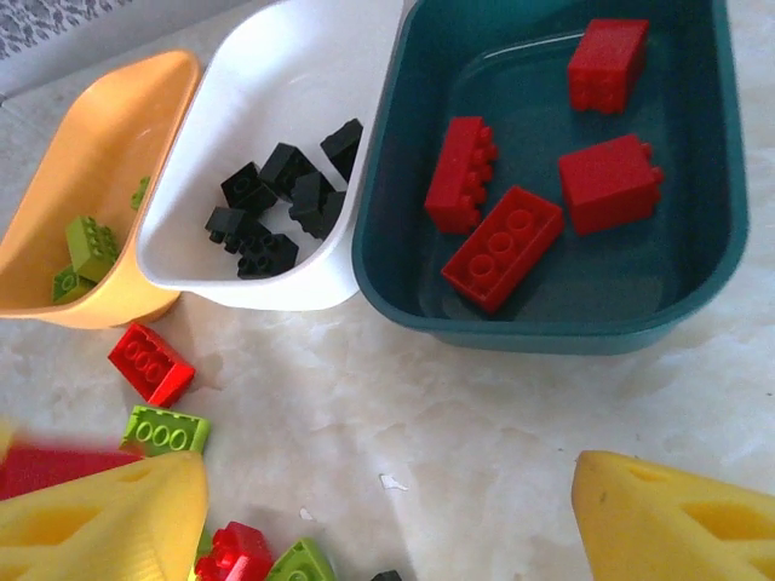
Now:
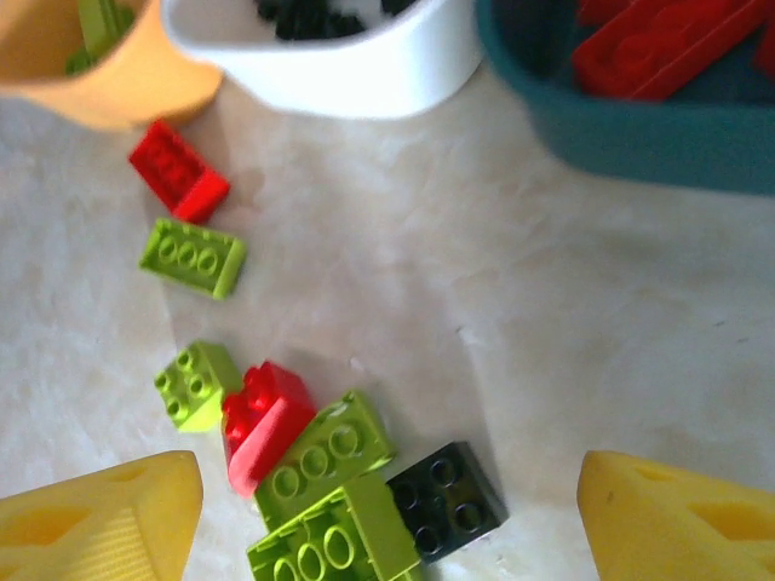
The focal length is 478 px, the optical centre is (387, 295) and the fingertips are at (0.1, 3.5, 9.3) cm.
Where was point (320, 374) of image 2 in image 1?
[276, 527]
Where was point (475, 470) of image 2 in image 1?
out of view
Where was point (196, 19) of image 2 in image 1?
[164, 258]
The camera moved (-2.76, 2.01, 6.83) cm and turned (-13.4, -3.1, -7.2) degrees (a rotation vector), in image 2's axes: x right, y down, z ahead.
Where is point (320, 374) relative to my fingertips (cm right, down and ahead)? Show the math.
In image 1: (276, 527)
Lens distortion: small
With the camera's turn undone = (276, 527) rotated by (13.4, 3.1, 7.2) degrees = (291, 387)
Disparity in x = 291 - 320 = -29 px
Pixels from centre = 291 - 387 = -96 px
Depth = (focal length * move right - pixels from centre * move ahead) / disparity = (478 * (-2.76) - (-96) * 6.83) / (-29) = (-1319.28 - (-655.68)) / (-29) = -663.6 / (-29) = 22.9 cm
Right of the camera = (x - centre x) * depth / focal length = (320 - 387) * 22.9 / 478 = -3.2 cm
Down from the camera = (y - centre y) * depth / focal length = (374 - 295) * 22.9 / 478 = 3.8 cm
From the fingertips = (right, down, depth) - fingertips = (-3.2, 3.8, 22.9) - (0.1, 3.5, 9.3) = (-3.3, 0.3, 13.6) cm
Between the fingers? no
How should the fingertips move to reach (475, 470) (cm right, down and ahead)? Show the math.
In image 1: out of view, so can't triangulate
Depth ≈ 17.0 cm
Right of the camera = (x - centre x) * depth / focal length = (475 - 387) * 17.0 / 478 = 3.1 cm
Down from the camera = (y - centre y) * depth / focal length = (470 - 295) * 17.0 / 478 = 6.2 cm
From the fingertips = (right, down, depth) - fingertips = (3.1, 6.2, 17.0) - (0.1, 3.5, 9.3) = (3.0, 2.7, 7.7) cm
Between the fingers? no
